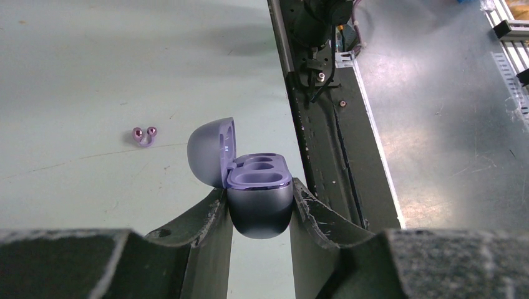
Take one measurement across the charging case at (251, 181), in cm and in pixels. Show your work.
Physical size ≈ 5.4 cm
Edge pixels: (206, 124), (286, 226)
Apparent size = √((286 − 206)² + (226 − 124)²) = 130 px
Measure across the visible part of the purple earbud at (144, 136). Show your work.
Physical size ≈ 2.5 cm
Edge pixels: (133, 136), (154, 136)
Apparent size = 154 − 133 = 21 px
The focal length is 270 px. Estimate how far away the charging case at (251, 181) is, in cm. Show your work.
Distance from the camera = focal length × physical size / apparent size = 270 × 5.4 / 130 = 11.2 cm
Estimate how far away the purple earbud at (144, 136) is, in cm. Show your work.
Distance from the camera = focal length × physical size / apparent size = 270 × 2.5 / 21 = 32.1 cm
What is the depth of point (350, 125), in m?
0.419
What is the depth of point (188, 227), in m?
0.083
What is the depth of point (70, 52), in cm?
36.0
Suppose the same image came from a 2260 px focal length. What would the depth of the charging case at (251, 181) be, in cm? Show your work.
Distance from the camera = focal length × physical size / apparent size = 2260 × 5.4 / 130 = 93.9 cm
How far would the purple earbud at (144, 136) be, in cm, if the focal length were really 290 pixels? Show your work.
Distance from the camera = focal length × physical size / apparent size = 290 × 2.5 / 21 = 34.5 cm
